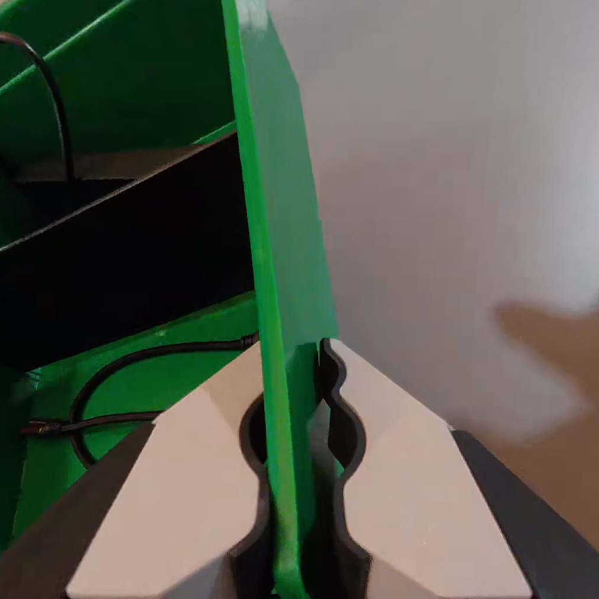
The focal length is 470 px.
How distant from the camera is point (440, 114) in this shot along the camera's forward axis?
0.415 metres

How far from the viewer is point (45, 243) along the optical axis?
19.2 centimetres

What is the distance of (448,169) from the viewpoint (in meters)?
0.383

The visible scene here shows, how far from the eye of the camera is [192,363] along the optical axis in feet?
0.732

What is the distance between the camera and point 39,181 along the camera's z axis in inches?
11.41

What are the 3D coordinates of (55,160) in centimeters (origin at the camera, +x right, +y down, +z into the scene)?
(-14.4, -7.8, 30.0)

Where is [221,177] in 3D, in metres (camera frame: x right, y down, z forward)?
(-0.028, -0.041, 0.180)

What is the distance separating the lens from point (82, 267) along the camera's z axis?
0.675 ft

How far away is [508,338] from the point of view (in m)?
0.300

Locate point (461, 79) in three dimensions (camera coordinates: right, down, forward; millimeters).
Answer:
(135, -178, 432)

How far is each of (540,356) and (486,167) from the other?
0.522 feet

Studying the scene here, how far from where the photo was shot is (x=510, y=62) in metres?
0.431

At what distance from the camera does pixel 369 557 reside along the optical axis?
0.208 ft

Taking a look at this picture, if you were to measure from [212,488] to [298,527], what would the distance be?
18mm
